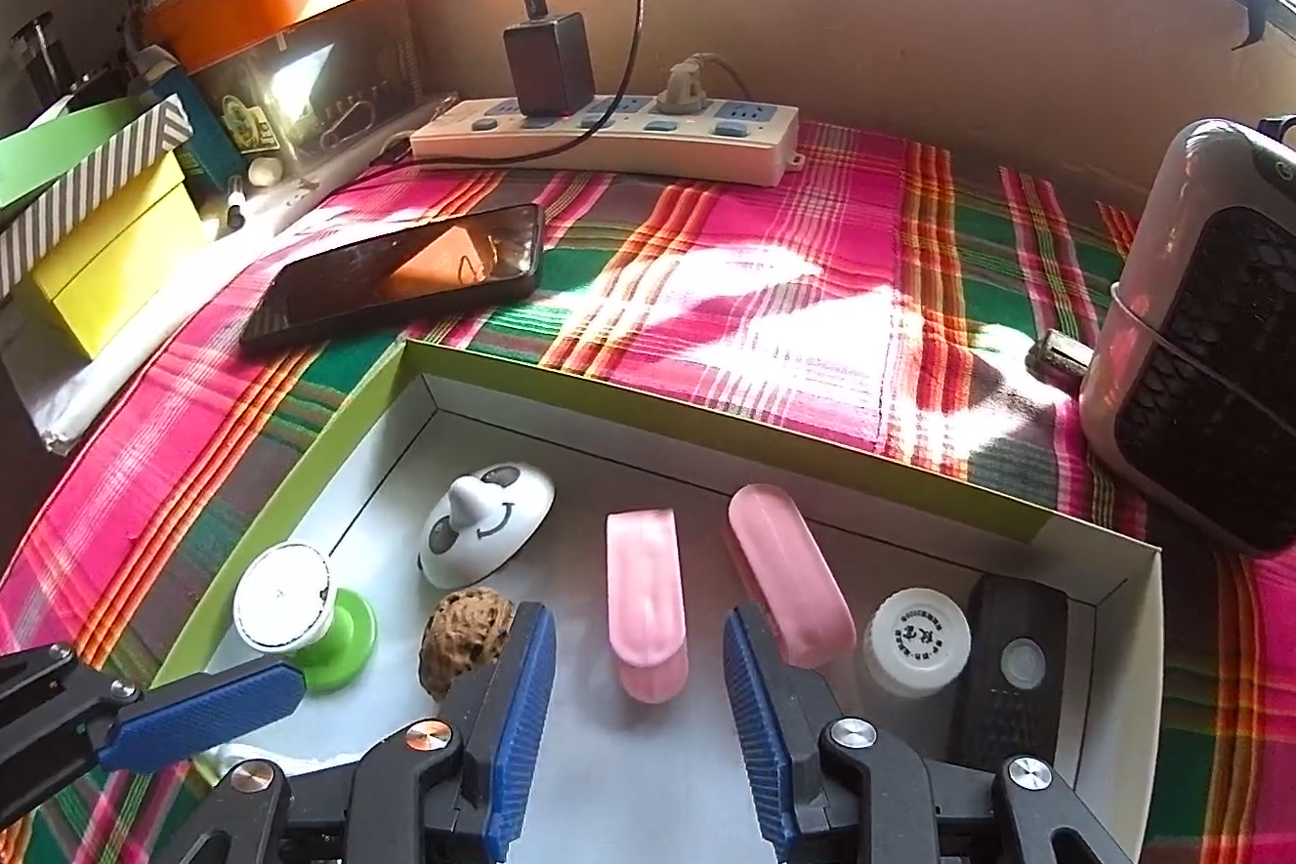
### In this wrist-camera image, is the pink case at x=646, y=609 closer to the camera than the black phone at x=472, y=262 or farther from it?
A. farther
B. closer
B. closer

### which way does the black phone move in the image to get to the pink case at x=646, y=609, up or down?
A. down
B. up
A. down

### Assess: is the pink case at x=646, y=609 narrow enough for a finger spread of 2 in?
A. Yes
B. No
A. Yes

